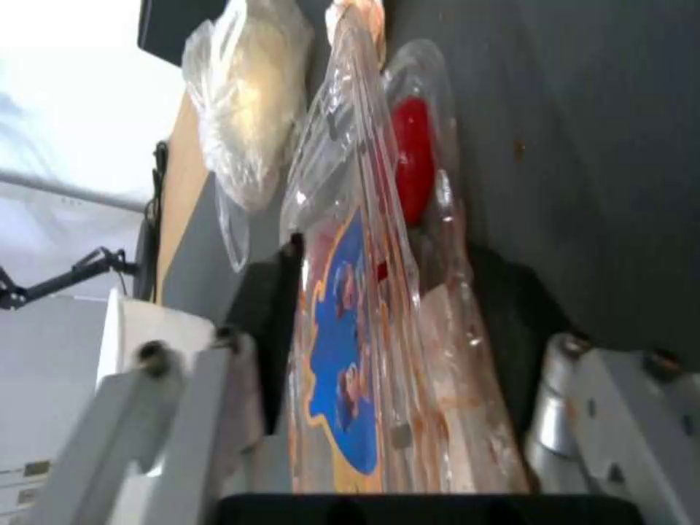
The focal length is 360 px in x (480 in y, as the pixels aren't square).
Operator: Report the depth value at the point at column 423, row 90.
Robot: 14.6 cm
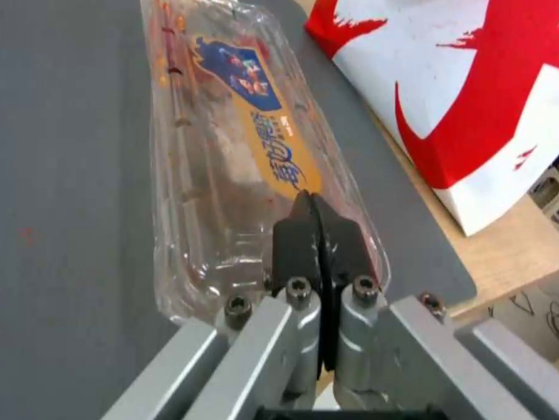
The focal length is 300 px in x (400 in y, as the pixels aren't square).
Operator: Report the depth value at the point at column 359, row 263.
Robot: 10.8 cm
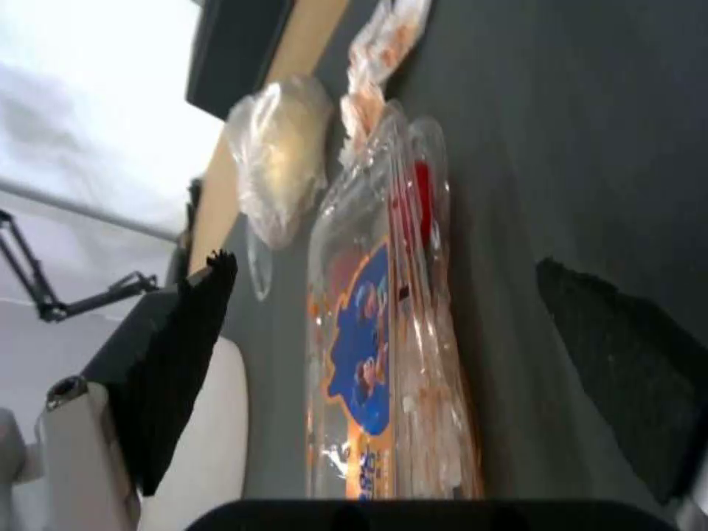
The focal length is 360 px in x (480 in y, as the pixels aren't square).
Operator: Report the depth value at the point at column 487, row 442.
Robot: 14.4 cm
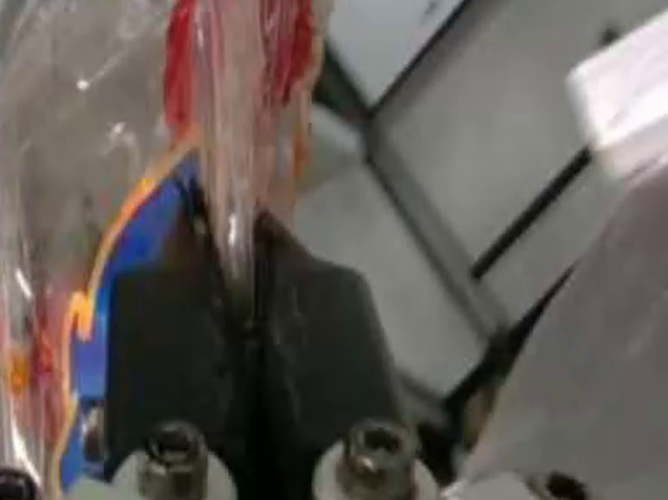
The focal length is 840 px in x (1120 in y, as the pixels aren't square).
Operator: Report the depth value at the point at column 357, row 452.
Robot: 9.1 cm
